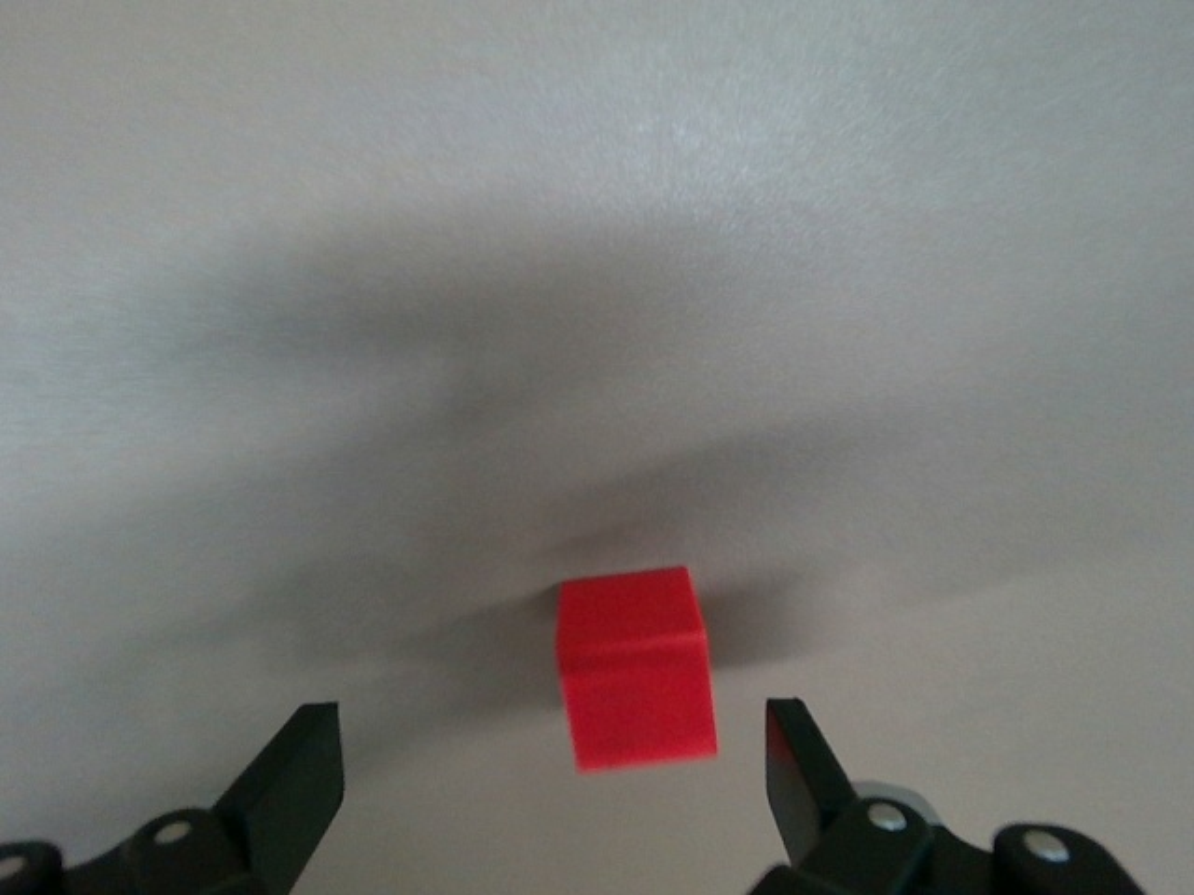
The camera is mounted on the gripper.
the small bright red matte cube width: 3.5 cm
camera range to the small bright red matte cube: 16.6 cm
